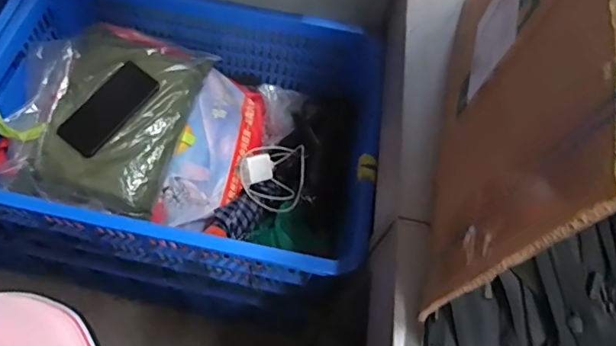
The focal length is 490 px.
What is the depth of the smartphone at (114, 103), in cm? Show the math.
Edge pixels: (70, 147), (146, 73)
Physical size parallel to the image plane ≈ 18.0 cm
Size in pixels = √((146 - 70)² + (147 - 73)²) = 106 px
Distance = focal length · physical size / size in pixels = 490 · 18.0 / 106 = 83.2 cm
